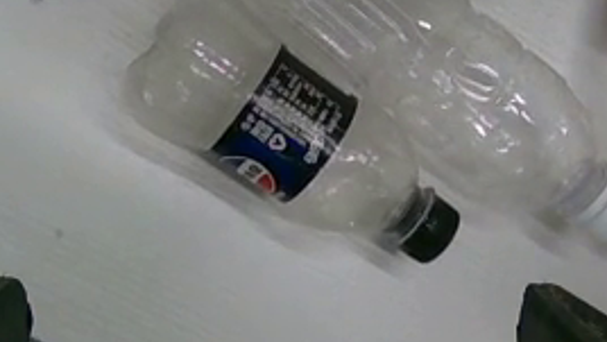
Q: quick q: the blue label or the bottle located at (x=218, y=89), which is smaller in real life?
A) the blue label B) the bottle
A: A
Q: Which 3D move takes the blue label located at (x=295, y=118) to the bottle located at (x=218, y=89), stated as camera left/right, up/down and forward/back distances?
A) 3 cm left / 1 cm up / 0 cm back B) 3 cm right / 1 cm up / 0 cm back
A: A
